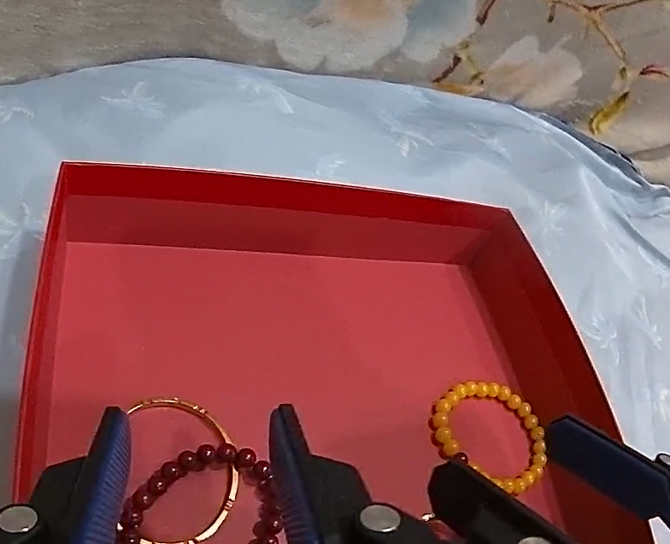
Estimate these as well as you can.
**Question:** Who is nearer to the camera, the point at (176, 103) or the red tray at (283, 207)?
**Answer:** The red tray at (283, 207).

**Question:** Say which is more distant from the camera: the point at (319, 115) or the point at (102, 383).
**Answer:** The point at (319, 115).

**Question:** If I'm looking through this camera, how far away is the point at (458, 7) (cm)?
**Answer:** 38.5 centimeters.

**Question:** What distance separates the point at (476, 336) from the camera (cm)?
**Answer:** 28.5 centimeters.

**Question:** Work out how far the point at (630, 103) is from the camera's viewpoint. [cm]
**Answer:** 50.7 centimeters.

